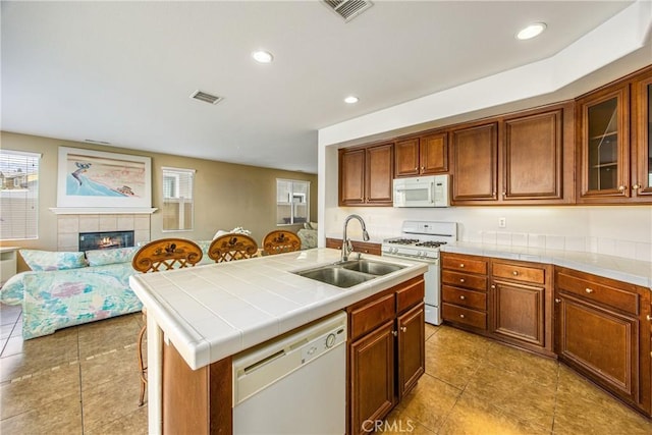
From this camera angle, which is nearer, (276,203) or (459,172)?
(459,172)

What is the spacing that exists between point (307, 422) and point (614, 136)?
114 inches

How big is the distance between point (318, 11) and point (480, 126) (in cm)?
212

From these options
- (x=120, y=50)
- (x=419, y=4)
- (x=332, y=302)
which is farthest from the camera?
(x=120, y=50)

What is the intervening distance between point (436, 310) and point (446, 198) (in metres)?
1.28

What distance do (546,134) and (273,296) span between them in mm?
2866

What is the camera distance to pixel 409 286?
1.72m

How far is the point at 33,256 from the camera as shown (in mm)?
2832

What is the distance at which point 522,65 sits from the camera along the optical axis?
2283 millimetres

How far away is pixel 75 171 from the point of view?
4.68m

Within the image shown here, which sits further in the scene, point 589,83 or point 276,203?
point 276,203

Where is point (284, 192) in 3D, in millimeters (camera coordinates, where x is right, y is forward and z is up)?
(-1291, 8164, 797)

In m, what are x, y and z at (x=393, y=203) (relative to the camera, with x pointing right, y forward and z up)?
(0.91, 3.52, 0.19)

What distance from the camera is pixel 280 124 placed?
150 inches

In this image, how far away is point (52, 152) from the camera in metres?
4.48

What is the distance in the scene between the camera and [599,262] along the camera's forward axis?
2.03 metres

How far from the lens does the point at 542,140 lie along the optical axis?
8.12 feet

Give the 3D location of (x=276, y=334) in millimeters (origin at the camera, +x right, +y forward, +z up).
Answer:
(-178, 942, -423)

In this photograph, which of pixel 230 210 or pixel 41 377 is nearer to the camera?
pixel 41 377

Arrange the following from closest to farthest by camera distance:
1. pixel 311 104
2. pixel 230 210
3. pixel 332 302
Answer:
1. pixel 332 302
2. pixel 311 104
3. pixel 230 210

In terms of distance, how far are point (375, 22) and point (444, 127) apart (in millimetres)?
1721

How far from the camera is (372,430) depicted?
1489mm

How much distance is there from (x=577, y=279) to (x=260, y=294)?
2414mm
